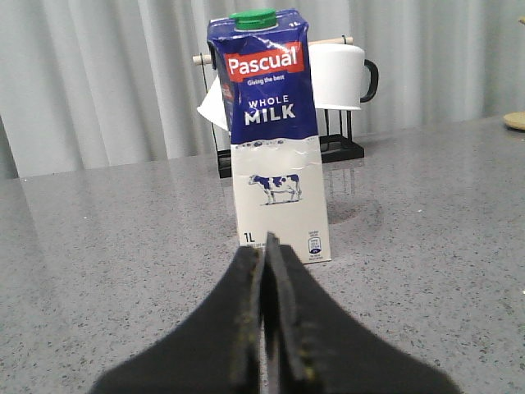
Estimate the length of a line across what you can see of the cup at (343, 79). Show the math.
Physical size ≈ 8.7 cm
Endpoints: (343, 44), (343, 109)
Apparent size = 109 - 44 = 65 px
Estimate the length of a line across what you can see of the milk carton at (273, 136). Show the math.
Physical size ≈ 6.4 cm
Endpoints: (231, 141), (317, 132)
Apparent size = sqrt((317 - 231)^2 + (141 - 132)^2) = 86 px
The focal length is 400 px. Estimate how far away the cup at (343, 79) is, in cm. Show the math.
Depth = focal length * physical size / apparent size = 400 * 8.7 / 65 = 53.5 cm
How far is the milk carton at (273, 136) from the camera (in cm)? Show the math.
Depth = focal length * physical size / apparent size = 400 * 6.4 / 86 = 29.8 cm
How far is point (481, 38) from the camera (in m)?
0.739
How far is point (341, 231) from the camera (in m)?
0.395
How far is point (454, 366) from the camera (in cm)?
22.2
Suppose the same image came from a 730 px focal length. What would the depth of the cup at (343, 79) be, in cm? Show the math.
Depth = focal length * physical size / apparent size = 730 * 8.7 / 65 = 97.7 cm
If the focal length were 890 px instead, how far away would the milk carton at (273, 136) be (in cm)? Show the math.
Depth = focal length * physical size / apparent size = 890 * 6.4 / 86 = 66.2 cm
